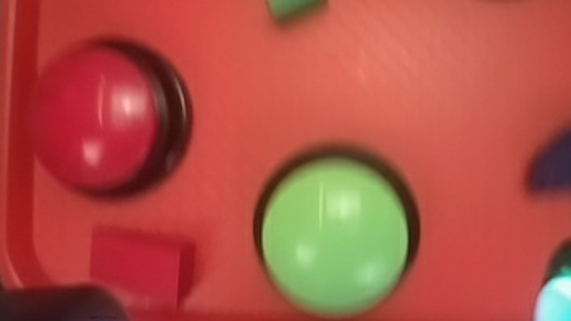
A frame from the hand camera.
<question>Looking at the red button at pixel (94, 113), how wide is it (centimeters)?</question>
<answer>Looks like 6.6 cm.</answer>
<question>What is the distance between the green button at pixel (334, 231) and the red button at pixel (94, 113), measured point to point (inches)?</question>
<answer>Close to 5.2 in.</answer>
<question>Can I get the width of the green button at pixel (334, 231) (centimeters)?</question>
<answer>Just about 7.1 cm.</answer>
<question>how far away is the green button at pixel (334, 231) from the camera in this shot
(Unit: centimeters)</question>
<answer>Depth: 25.7 cm.</answer>
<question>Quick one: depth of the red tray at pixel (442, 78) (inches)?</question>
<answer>That's 11.3 in.</answer>
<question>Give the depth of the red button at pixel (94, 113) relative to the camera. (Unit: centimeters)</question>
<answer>About 26.3 cm.</answer>
